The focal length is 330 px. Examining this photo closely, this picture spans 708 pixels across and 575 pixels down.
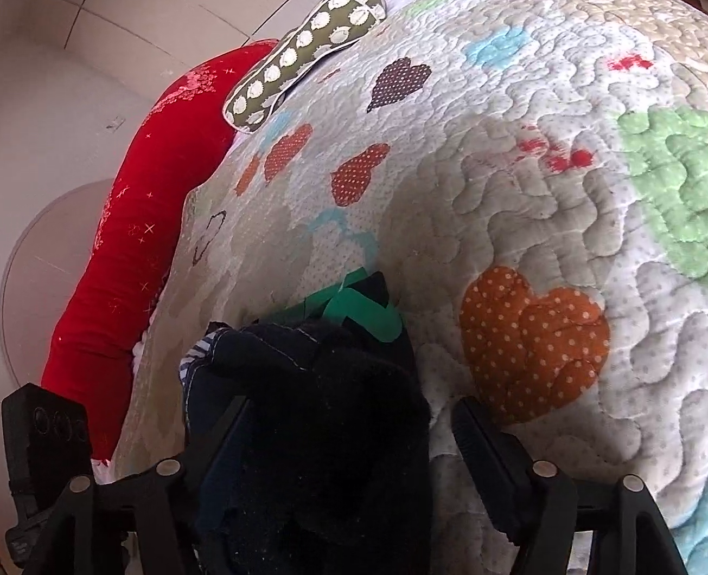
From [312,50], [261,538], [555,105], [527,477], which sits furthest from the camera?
[312,50]

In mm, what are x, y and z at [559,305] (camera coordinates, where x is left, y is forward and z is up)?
(-69, 98, -5)

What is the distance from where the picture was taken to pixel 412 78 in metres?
0.247

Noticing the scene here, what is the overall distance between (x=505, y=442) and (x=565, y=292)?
0.182ft

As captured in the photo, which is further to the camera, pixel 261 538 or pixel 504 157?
pixel 504 157

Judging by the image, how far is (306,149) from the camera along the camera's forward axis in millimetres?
332

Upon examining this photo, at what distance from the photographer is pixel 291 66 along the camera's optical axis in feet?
1.716

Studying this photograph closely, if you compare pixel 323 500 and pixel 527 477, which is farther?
pixel 323 500

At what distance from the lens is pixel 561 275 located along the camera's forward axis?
0.331 ft

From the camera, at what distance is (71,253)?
48.96 inches

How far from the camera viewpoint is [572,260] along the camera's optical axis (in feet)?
0.326

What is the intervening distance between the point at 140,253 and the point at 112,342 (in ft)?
0.645

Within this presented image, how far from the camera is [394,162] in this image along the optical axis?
0.207 m

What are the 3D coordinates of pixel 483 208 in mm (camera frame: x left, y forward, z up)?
(-57, 138, 36)

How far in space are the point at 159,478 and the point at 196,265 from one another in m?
0.455

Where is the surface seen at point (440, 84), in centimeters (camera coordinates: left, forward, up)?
(-6.4, 21.0, 15.4)

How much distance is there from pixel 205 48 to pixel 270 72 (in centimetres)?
173.3

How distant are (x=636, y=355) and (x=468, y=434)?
0.059m

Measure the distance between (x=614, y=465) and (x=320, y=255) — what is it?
0.197 m

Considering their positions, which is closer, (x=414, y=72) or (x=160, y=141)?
(x=414, y=72)

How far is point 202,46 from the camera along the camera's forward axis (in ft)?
5.124

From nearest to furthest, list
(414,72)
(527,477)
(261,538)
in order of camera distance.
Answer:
(527,477)
(261,538)
(414,72)

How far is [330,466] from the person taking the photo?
100mm
